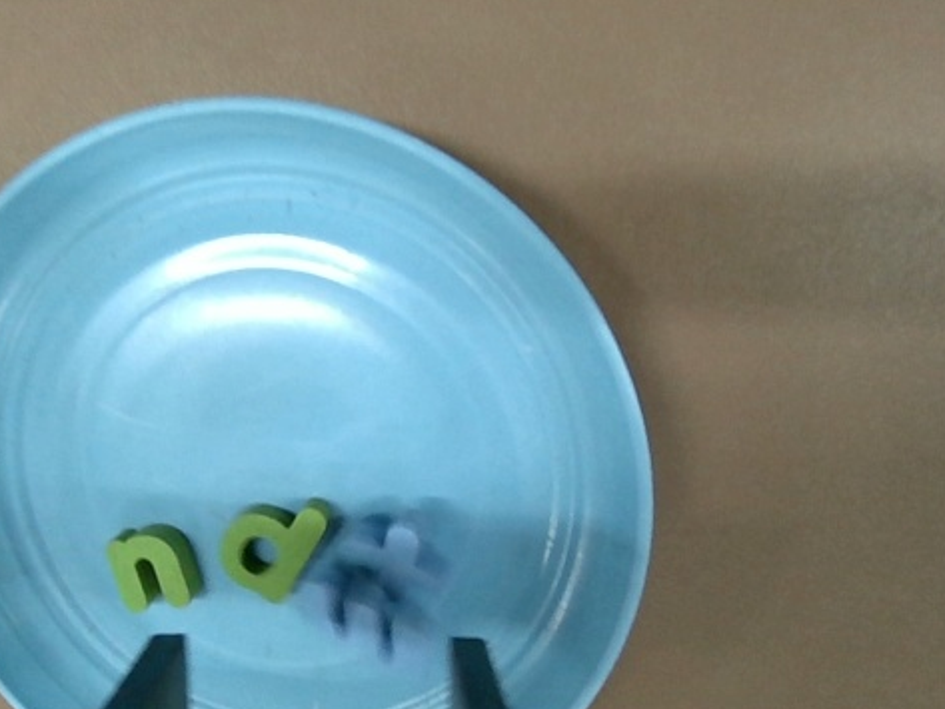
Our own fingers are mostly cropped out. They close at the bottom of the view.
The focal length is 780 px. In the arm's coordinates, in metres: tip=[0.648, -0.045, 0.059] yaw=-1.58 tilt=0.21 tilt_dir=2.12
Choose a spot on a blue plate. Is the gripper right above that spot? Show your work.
Blue plate: at (226, 306)
Where the gripper would land: (362, 593)
Offset right in the image ~ -0.036 m
Offset up in the image ~ 0.080 m
Image right, in the arm's axes = (cos(yaw), sin(yaw)) = (cos(-1.58), sin(-1.58)) = (-0.009, -1.000)
Image up, in the arm's axes = (-sin(yaw), cos(yaw)) = (1.000, -0.009)
Move = offset right * image right + offset up * image up = -0.036 * (-0.009, -1.000) + 0.080 * (1.000, -0.009) = (0.080, 0.035) m
New position = tip + move = (0.648, -0.045) + (0.080, 0.035) = (0.728, -0.010) m
Length of the move = sqrt(0.080**2 + 0.035**2) = 0.087 m
Lined up (within 0.02 m)? 0.087 >= 0.02, so no
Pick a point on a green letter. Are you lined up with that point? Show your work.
Green letter: at (266, 550)
Where the gripper would land: (362, 593)
Offset right in the image ~ -0.027 m
Offset up in the image ~ 0.010 m
Image right, in the arm's axes = (cos(yaw), sin(yaw)) = (cos(-1.58), sin(-1.58)) = (-0.009, -1.000)
Image up, in the arm's axes = (-sin(yaw), cos(yaw)) = (1.000, -0.009)
Move = offset right * image right + offset up * image up = -0.027 * (-0.009, -1.000) + 0.010 * (1.000, -0.009) = (0.010, 0.027) m
New position = tip + move = (0.648, -0.045) + (0.010, 0.027) = (0.658, -0.018) m
Length of the move = sqrt(0.010**2 + 0.027**2) = 0.029 m
Lined up (within 0.02 m)? 0.029 >= 0.02, so no
